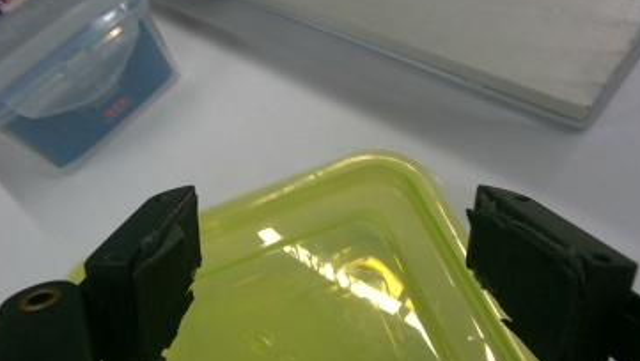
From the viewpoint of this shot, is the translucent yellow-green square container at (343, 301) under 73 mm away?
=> No.
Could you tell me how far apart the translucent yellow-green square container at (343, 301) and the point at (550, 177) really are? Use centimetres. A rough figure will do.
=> 12 cm.
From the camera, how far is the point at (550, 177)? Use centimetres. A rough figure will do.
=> 19 cm.
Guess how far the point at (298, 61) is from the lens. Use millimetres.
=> 265 mm.
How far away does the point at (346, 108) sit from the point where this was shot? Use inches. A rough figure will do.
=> 9 in.
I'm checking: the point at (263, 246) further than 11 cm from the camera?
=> Yes.
